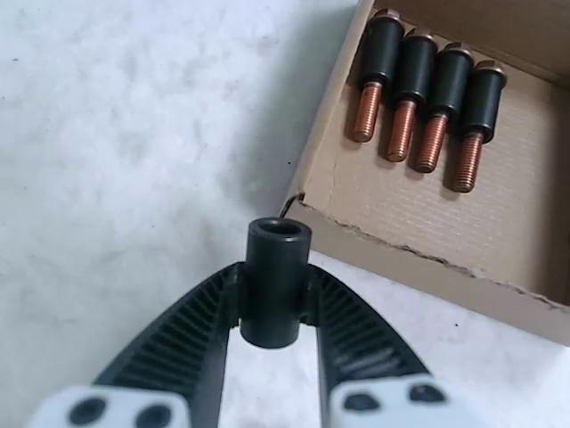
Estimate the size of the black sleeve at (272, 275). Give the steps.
Actual span ≈ 4.1 cm
Edges: (268, 348), (277, 217)
Span in pixels = √((277 − 268)² + (348 − 217)²) = 131 px
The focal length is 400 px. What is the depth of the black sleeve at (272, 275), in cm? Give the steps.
Distance from the camera = focal length × actual span / span in pixels = 400 × 4.1 / 131 = 12.5 cm
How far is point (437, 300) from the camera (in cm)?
18.2
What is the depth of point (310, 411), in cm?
15.9
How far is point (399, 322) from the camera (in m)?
0.18
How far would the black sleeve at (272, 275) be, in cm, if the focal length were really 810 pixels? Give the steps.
Distance from the camera = focal length × actual span / span in pixels = 810 × 4.1 / 131 = 25.4 cm
